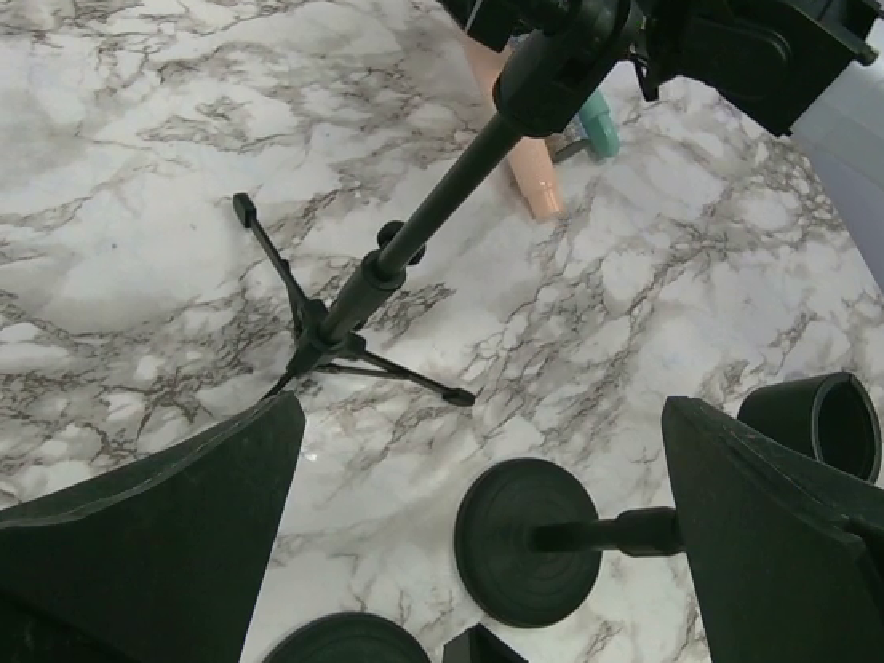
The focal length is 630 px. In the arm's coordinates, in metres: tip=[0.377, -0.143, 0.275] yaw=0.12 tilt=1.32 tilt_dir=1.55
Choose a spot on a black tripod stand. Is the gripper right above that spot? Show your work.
Black tripod stand: at (589, 15)
Where the gripper would land: (284, 526)
Error right in the picture ≈ -0.003 m
Error up in the picture ≈ 0.076 m
Picture right, in the arm's axes = (cos(yaw), sin(yaw)) = (cos(0.12), sin(0.12)) = (0.993, 0.120)
Picture up, in the arm's axes = (-sin(yaw), cos(yaw)) = (-0.120, 0.993)
Move = error right × picture right + error up × picture up = -0.003 × (0.993, 0.120) + 0.076 × (-0.120, 0.993) = (-0.012, 0.075) m
Target = tip + move = (0.377, -0.143) + (-0.012, 0.075) = (0.365, -0.068) m
Distance to move = √((-0.012)² + 0.075²) = 0.076 m
Lined up (within 0.02 m)? 0.076 ≥ 0.02, so no
